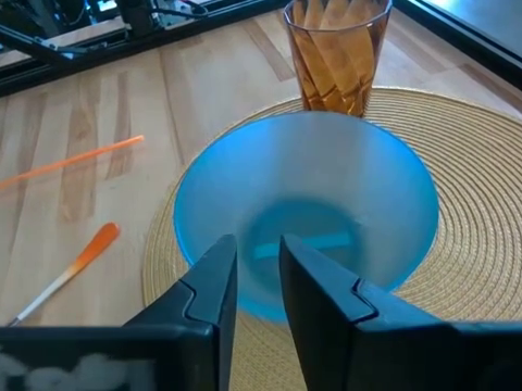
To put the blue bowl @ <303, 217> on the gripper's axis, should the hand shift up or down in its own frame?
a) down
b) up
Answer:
a)
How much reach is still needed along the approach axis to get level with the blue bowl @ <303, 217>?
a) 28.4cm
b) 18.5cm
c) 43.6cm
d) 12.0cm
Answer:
b)
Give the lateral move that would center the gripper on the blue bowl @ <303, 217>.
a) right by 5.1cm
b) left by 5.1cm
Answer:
a)
